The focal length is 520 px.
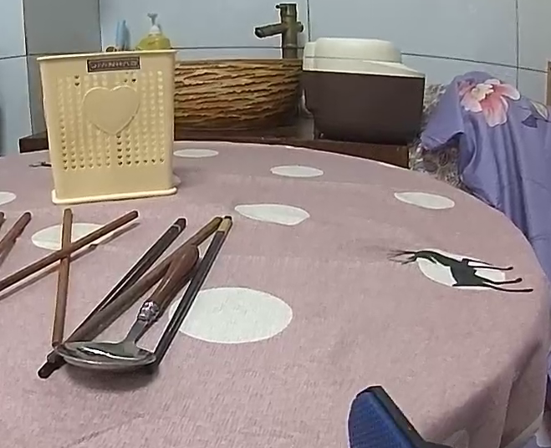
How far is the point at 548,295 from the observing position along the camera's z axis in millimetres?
339

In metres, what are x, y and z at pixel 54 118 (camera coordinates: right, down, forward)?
(-0.213, -0.107, 0.466)

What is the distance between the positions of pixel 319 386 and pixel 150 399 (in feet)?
0.25

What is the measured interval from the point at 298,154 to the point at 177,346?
1.867ft

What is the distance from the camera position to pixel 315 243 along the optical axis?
0.41 meters

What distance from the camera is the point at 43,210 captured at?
1.535ft

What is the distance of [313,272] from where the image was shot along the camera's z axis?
35.7cm

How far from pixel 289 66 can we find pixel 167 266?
2.498 feet

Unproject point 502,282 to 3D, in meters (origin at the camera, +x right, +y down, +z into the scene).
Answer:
(0.169, 0.040, 0.349)

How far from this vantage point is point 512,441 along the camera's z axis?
30.4 cm

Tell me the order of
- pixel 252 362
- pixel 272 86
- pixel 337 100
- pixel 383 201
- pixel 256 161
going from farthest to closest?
pixel 272 86
pixel 337 100
pixel 256 161
pixel 383 201
pixel 252 362

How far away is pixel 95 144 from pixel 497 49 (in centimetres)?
118.4

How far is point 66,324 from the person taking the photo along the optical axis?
0.27 m

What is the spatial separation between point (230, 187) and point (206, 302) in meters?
0.28

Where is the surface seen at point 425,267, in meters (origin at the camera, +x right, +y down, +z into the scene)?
(0.112, 0.030, 0.371)

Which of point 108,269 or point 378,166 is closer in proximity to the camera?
point 108,269

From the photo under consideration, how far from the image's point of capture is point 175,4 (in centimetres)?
130.5

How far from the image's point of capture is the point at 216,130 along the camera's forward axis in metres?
1.00

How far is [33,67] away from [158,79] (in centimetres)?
69.2

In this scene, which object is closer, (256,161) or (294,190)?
(294,190)

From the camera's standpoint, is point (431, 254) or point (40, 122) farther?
point (40, 122)

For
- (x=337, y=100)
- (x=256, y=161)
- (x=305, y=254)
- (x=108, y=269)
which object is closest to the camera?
(x=108, y=269)

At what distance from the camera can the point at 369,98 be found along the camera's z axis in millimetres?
870
